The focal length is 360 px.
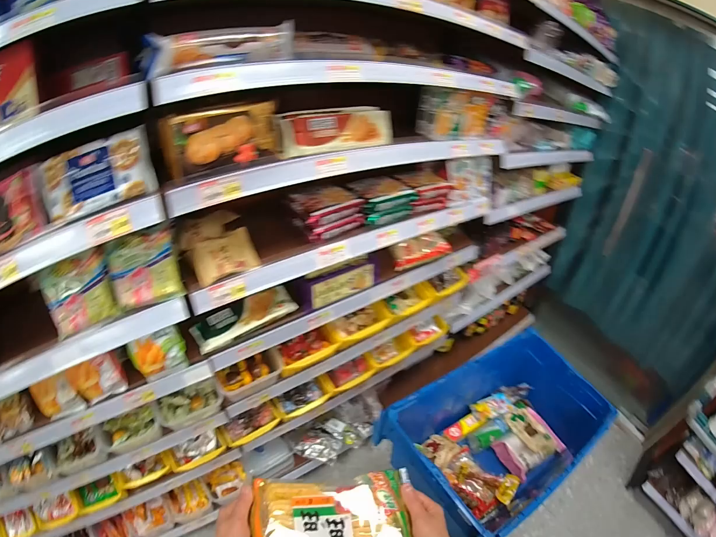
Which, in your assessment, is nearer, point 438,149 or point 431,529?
point 431,529

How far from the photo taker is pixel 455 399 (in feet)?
3.166

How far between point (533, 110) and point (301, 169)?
771 mm

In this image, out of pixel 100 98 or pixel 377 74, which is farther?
pixel 377 74

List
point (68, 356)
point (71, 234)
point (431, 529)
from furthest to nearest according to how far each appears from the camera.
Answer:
point (68, 356) → point (71, 234) → point (431, 529)

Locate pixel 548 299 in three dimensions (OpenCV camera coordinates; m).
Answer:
(1.099, 0.156, 1.855)

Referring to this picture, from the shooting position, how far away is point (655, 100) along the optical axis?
1062 mm

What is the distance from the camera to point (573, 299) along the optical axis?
5.629ft

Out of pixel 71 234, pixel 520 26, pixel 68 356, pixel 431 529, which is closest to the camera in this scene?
pixel 431 529

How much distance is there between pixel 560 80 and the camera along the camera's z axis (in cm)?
106.0

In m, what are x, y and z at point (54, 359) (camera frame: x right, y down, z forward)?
(-0.534, 0.143, 0.441)

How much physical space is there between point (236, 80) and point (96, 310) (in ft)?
1.410

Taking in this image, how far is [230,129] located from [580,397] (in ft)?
3.637

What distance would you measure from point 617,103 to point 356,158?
1439 mm

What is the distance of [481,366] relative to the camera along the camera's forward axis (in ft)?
3.142

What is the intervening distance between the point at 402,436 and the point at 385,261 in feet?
1.445

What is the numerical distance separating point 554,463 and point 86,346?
124.0 cm

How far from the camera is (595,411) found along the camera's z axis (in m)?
0.804

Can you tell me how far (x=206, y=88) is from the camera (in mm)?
427

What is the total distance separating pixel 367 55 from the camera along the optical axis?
653mm

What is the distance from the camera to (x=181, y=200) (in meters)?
0.483

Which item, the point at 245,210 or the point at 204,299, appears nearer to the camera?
the point at 204,299

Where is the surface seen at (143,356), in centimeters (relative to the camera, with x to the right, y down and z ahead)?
(-39.9, 15.5, 56.3)
